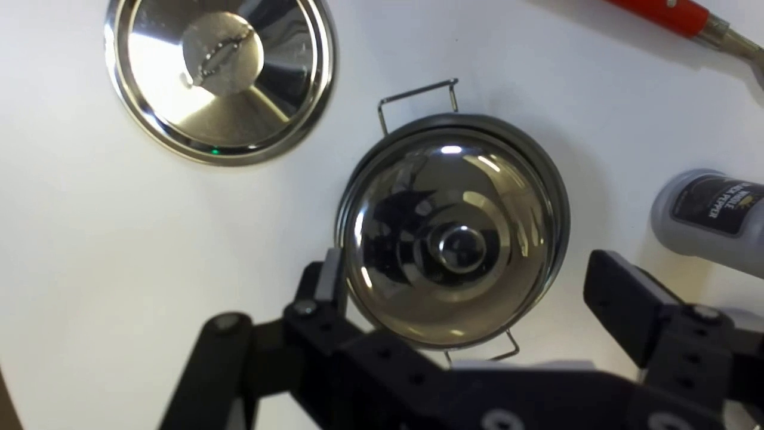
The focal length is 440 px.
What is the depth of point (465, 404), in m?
0.077
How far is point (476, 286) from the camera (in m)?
0.177
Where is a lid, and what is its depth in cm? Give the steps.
Position in the image: (221, 63)
Edges: (113, 82), (330, 82)
Apparent size = 330 - 113 = 217 px
Actual size ≈ 9.8 cm
Distance from the camera = focal length × actual size / apparent size = 440 × 9.8 / 217 = 19.9 cm
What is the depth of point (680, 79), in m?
0.212
